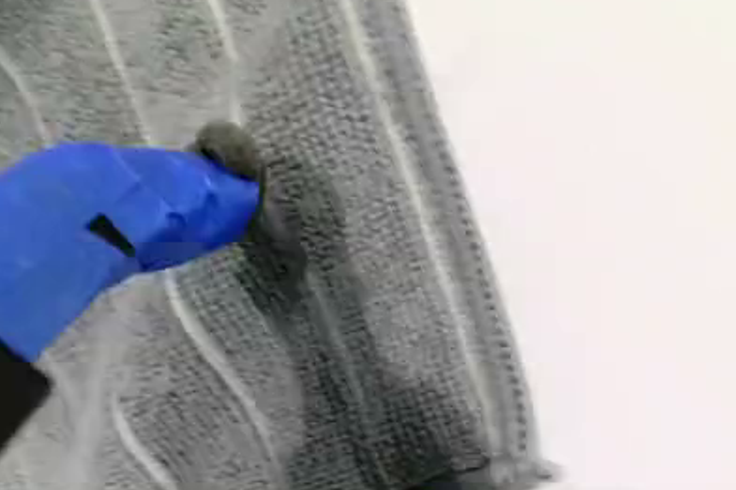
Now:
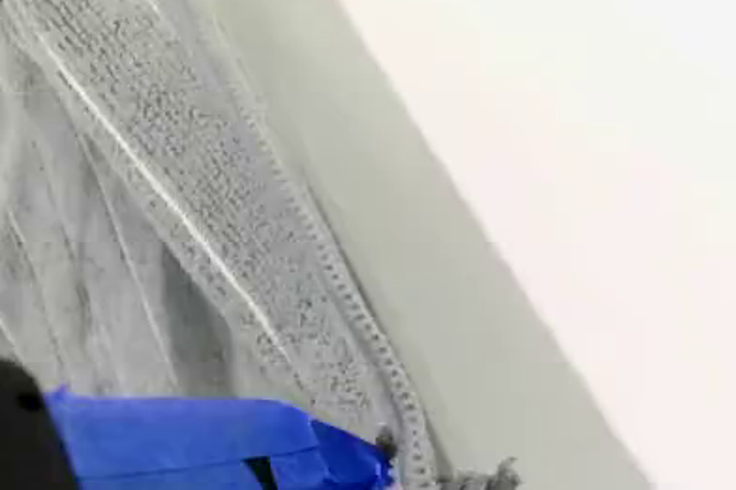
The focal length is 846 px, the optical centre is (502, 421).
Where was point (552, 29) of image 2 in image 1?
out of view
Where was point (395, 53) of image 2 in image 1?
out of view
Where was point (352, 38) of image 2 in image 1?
out of view
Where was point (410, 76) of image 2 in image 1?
out of view
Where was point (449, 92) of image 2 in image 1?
out of view
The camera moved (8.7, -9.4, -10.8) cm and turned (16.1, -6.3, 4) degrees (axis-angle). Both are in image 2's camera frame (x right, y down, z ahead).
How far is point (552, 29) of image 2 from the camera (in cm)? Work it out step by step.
Match in image 1: out of view, so can't triangulate
Estimated depth: about 16.9 cm
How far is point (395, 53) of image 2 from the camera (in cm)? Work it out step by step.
Match in image 1: out of view, so can't triangulate
Estimated depth: about 19.1 cm
